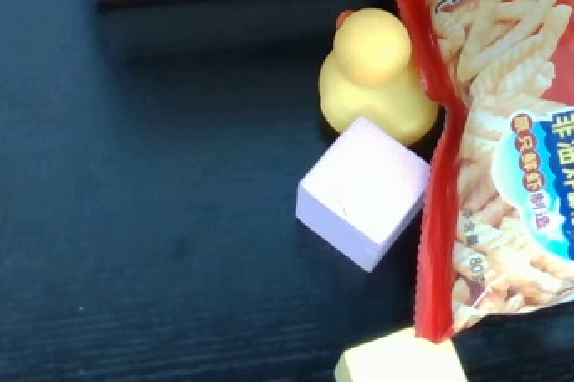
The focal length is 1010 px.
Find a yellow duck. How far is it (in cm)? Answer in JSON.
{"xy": [369, 77], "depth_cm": 38.7}
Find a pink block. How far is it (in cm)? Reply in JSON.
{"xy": [362, 193], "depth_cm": 36.2}
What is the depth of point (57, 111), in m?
0.398
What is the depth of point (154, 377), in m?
0.358
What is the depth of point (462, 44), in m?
0.372
